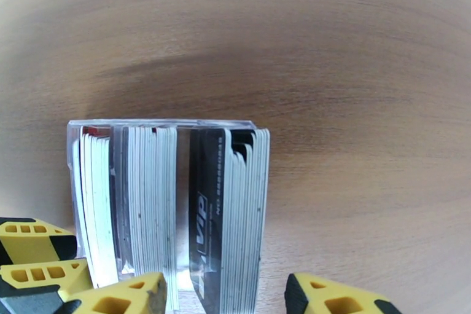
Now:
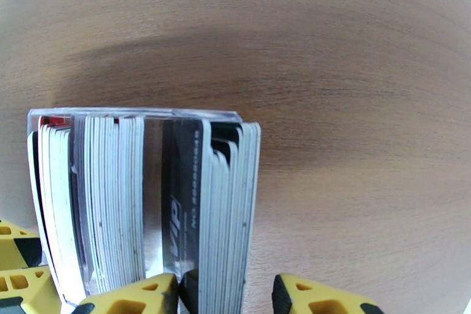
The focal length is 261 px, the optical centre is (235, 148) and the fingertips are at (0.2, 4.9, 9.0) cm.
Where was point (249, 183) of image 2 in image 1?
[261, 176]
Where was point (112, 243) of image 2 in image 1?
[148, 232]
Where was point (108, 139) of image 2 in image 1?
[147, 145]
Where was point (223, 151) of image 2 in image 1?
[241, 151]
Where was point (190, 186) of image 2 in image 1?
[215, 181]
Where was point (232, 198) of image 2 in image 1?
[248, 188]
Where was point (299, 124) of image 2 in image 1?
[309, 130]
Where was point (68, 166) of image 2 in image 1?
[108, 169]
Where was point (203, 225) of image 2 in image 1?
[226, 212]
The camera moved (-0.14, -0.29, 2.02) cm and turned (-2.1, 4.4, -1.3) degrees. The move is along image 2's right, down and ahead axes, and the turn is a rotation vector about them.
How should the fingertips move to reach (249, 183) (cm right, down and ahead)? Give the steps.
Same point in image 1: (261, 176)
Lens distortion: small
Corrected for the turn = (261, 176) rotated by (2.1, -4.4, 1.3) degrees = (240, 167)
Shift in y = 167 - 183 = -16 px
Pixels from centre = 167 - 148 = 19 px
Depth = (focal length × move down - pixels from centre × move ahead) / shift = (261 × (-0.29) - 19 × 2.02) / (-16) = (-75.69 - 38.38) / (-16) = -114.07 / (-16) = 7.1 cm
Right of the camera = (x - centre x) × depth / focal length = (249 - 235) × 7.1 / 261 = 0.4 cm
Down from the camera = (y - centre y) × depth / focal length = (183 - 148) × 7.1 / 261 = 1.0 cm
From the fingertips = (right, down, depth) - fingertips = (0.4, 1.0, 7.1) - (0.2, 4.9, 9.0) = (0.2, -3.9, -1.9) cm
Between the fingers? no
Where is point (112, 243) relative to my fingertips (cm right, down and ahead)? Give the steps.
Same point in image 1: (148, 232)
Lens distortion: too large to triangulate
Depth by eye ≈ 8.3 cm
Right of the camera ≈ -4.6 cm
Down from the camera ≈ 3.5 cm
From the fingertips = (right, down, depth) - fingertips = (-4.6, 3.5, 8.3) - (0.2, 4.9, 9.0) = (-4.8, -1.4, -0.7) cm
Between the fingers? maybe
